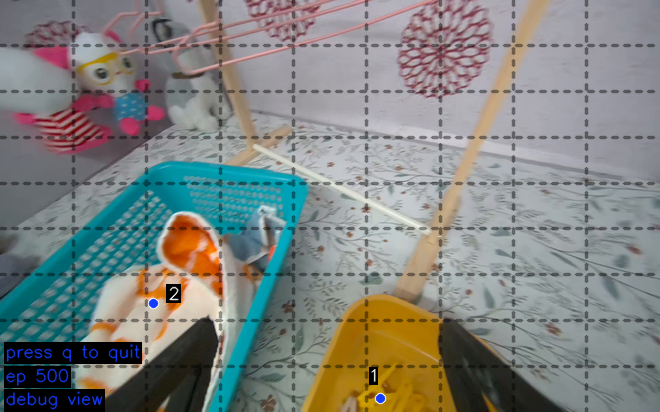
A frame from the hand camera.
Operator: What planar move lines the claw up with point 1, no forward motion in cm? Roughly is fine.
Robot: 5 cm to the right and 19 cm down in the gripper frame.
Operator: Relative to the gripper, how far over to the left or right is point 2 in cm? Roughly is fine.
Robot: Roughly 17 cm to the left for point 2.
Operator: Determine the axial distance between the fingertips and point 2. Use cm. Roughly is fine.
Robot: 10 cm or so.
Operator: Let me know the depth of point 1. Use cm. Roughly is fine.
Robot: Approximately 24 cm.
